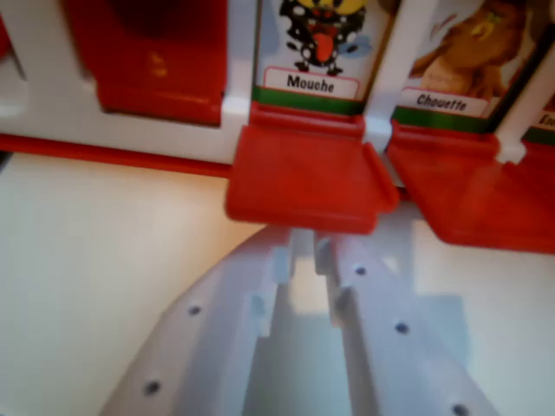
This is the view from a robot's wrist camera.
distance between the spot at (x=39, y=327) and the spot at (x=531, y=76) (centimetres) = 13
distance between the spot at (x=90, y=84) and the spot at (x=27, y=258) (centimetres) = 6
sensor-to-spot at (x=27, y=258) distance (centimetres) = 8
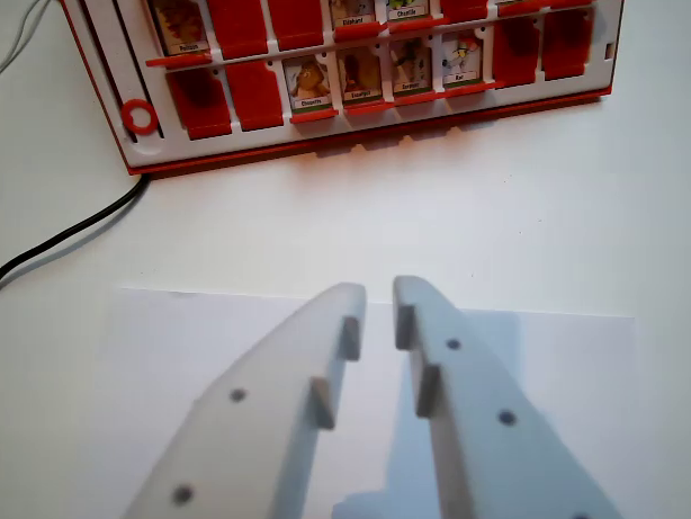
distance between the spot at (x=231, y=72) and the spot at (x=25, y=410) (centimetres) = 22
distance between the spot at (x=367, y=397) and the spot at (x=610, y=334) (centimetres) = 14
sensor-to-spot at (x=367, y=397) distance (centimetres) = 20
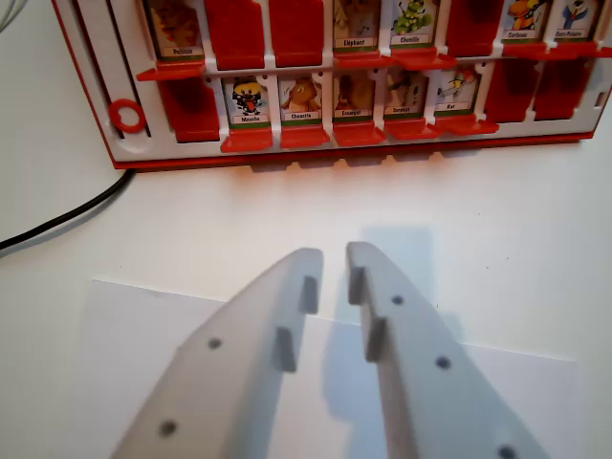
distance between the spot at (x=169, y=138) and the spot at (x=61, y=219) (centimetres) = 8
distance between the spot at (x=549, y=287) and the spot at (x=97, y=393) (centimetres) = 27
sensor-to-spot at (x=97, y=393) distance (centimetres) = 19
